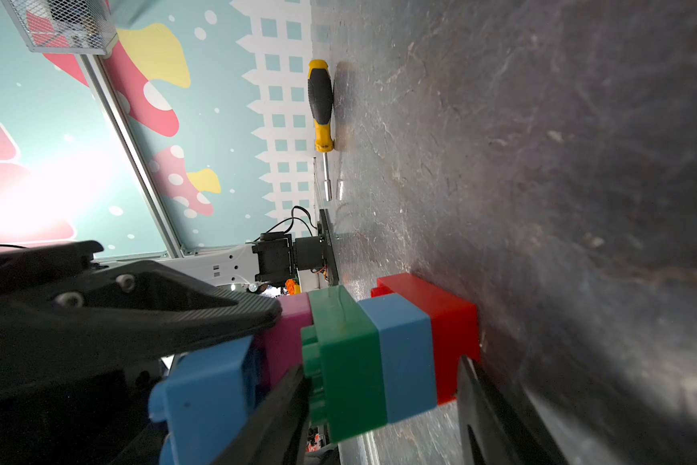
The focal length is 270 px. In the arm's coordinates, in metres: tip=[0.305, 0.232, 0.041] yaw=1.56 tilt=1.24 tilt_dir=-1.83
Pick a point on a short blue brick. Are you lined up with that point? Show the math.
Short blue brick: pixel (404, 354)
Going straight down, the gripper lands at: (380, 386)
Offset right in the image ≈ 0.002 m
Offset up in the image ≈ 0.012 m
Image right, in the arm's axes = (cos(yaw), sin(yaw)) = (cos(1.56), sin(1.56)) = (0.011, 1.000)
Image up, in the arm's axes = (-sin(yaw), cos(yaw)) = (-1.000, 0.011)
Move = offset right × image right + offset up × image up = 0.002 × (0.011, 1.000) + 0.012 × (-1.000, 0.011) = (-0.012, 0.002) m
Target = tip + move = (0.305, 0.232) + (-0.012, 0.002) = (0.293, 0.234) m
Length of the move = √((-0.012)² + 0.002²) = 0.012 m
Lined up (within 0.02 m)? 0.012 < 0.02, so yes
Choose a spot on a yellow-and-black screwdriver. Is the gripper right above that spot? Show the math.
Yellow-and-black screwdriver: pixel (320, 103)
Going straight down, the gripper lands at: (380, 386)
Offset right in the image ≈ -0.305 m
Offset up in the image ≈ 0.146 m
Image right, in the arm's axes = (cos(yaw), sin(yaw)) = (cos(1.56), sin(1.56)) = (0.011, 1.000)
Image up, in the arm's axes = (-sin(yaw), cos(yaw)) = (-1.000, 0.011)
Move = offset right × image right + offset up × image up = -0.305 × (0.011, 1.000) + 0.146 × (-1.000, 0.011) = (-0.149, -0.303) m
Target = tip + move = (0.305, 0.232) + (-0.149, -0.303) = (0.156, -0.071) m
Length of the move = √((-0.149)² + (-0.303)²) = 0.338 m
Lined up (within 0.02 m)? 0.338 ≥ 0.02, so no
